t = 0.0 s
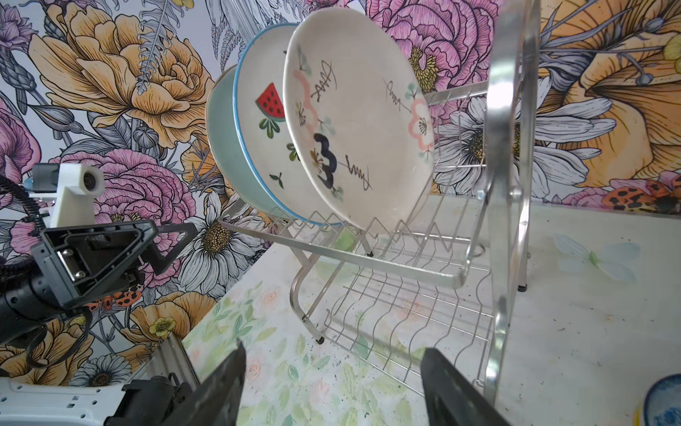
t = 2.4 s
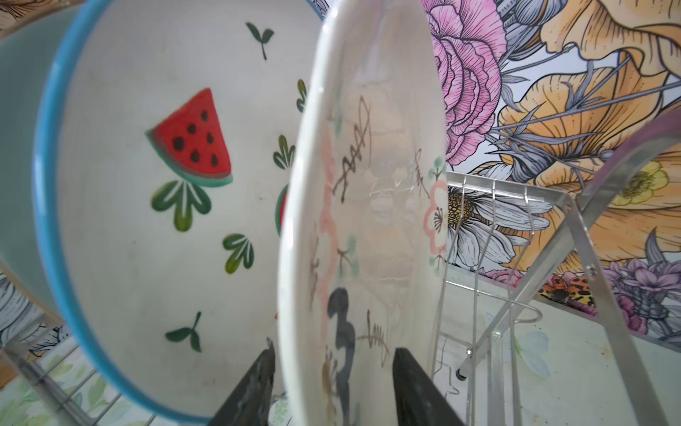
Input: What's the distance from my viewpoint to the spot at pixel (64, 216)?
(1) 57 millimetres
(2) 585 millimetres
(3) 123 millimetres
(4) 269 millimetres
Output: 1
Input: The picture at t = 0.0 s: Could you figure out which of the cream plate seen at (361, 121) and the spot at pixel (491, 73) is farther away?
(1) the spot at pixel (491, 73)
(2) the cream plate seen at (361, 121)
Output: 2
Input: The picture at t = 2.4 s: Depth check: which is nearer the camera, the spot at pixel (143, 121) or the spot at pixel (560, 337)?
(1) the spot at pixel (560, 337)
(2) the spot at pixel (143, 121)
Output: 2
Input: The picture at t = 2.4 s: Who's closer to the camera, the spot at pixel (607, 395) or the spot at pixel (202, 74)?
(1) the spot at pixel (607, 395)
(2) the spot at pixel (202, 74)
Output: 2
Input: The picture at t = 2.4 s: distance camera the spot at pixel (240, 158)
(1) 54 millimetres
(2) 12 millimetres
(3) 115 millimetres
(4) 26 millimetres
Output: 3
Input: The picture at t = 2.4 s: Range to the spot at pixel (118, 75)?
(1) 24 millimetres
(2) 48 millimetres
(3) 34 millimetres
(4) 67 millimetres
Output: 4
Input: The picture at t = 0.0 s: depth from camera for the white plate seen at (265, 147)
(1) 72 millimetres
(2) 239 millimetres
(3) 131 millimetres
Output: 2
